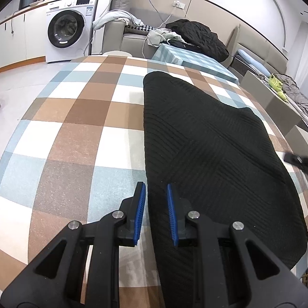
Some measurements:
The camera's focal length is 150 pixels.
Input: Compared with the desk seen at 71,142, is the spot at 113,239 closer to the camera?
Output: Yep.
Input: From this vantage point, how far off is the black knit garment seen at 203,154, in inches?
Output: 6.7 in.
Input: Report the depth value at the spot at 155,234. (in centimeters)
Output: 12.2 cm.
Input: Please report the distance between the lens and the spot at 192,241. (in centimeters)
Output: 6.4 cm.
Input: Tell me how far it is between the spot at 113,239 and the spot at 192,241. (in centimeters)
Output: 4.0 cm.
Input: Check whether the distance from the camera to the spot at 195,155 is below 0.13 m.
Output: Nope.
